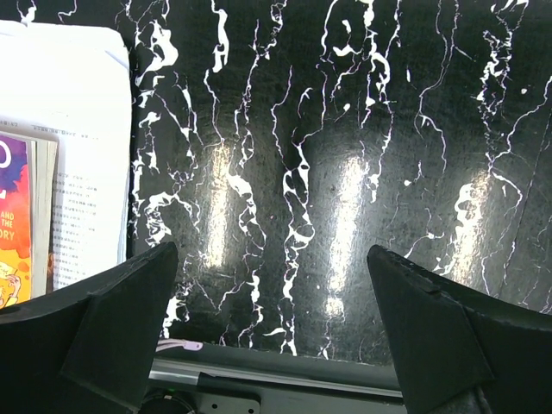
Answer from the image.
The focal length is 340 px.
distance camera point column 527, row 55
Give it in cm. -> 28.7 cm
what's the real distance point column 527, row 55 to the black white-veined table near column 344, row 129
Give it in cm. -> 16.7 cm
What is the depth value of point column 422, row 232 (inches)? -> 12.7 in
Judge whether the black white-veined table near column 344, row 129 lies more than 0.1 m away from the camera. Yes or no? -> yes
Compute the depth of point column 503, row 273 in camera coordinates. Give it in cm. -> 32.7 cm
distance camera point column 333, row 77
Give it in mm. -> 298 mm
